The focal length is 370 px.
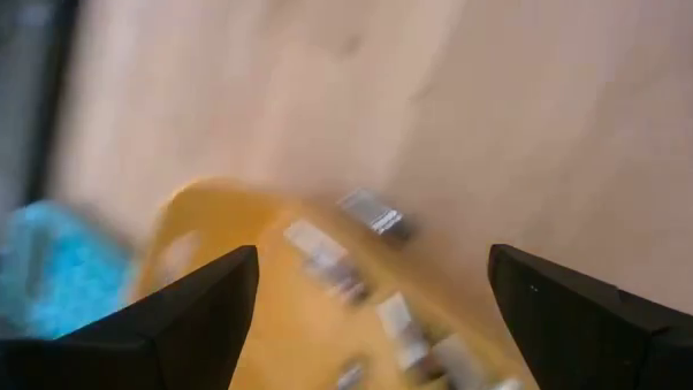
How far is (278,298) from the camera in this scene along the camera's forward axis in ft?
0.81

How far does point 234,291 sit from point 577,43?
0.601ft

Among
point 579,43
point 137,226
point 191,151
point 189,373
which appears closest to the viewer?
point 189,373

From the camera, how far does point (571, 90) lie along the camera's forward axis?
175 mm

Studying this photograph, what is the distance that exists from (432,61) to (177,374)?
0.19 meters

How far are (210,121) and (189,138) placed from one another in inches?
0.93

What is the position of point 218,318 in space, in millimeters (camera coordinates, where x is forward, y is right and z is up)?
(83, -29, -28)

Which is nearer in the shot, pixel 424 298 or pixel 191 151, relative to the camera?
pixel 424 298

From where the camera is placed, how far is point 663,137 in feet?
0.53

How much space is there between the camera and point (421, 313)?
20.8 cm

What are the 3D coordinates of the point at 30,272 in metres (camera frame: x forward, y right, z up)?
(0.334, -0.290, -0.071)

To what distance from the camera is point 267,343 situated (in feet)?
0.82

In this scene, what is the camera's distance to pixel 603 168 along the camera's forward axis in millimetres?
171

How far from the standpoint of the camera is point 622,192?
0.554 ft

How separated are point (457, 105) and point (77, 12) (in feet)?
1.07

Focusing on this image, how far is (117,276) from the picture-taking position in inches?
11.22

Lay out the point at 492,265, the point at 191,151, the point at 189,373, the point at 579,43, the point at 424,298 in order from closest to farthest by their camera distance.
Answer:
the point at 189,373
the point at 492,265
the point at 579,43
the point at 424,298
the point at 191,151

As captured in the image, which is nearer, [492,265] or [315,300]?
[492,265]

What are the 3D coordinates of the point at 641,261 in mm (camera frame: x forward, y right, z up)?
(167, 133, -30)

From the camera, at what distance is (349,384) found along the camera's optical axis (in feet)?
0.75

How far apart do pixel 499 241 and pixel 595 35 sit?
10.5cm

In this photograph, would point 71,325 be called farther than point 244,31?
Yes
